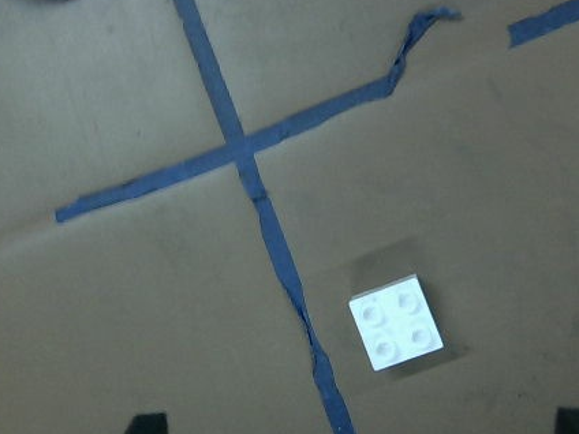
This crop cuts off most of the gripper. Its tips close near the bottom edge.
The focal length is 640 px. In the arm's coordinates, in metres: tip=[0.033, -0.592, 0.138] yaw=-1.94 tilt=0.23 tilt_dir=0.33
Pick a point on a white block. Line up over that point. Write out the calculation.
White block: at (392, 314)
Going straight down, the gripper lands at: (381, 349)
Offset right in the image ≈ 0.005 m
Offset up in the image ≈ 0.015 m
Image right, in the arm's axes = (cos(yaw), sin(yaw)) = (cos(-1.94), sin(-1.94)) = (-0.361, -0.933)
Image up, in the arm's axes = (-sin(yaw), cos(yaw)) = (0.933, -0.361)
Move = offset right * image right + offset up * image up = 0.005 * (-0.361, -0.933) + 0.015 * (0.933, -0.361) = (0.012, -0.010) m
Target = tip + move = (0.033, -0.592) + (0.012, -0.010) = (0.045, -0.602) m
Length of the move = sqrt(0.012^2 + (-0.010)^2) = 0.016 m
Lined up before moving (within 0.02 m)? 0.016 < 0.02, so yes
